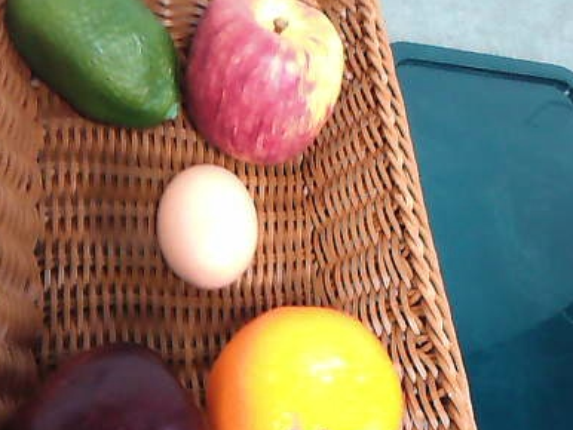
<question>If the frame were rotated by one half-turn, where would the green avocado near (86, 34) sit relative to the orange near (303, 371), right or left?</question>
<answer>right</answer>
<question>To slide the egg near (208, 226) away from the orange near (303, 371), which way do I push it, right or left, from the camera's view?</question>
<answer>left</answer>
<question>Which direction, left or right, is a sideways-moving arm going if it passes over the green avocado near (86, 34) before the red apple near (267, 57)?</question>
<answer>right</answer>
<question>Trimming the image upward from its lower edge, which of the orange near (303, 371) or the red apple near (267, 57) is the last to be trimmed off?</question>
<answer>the red apple</answer>
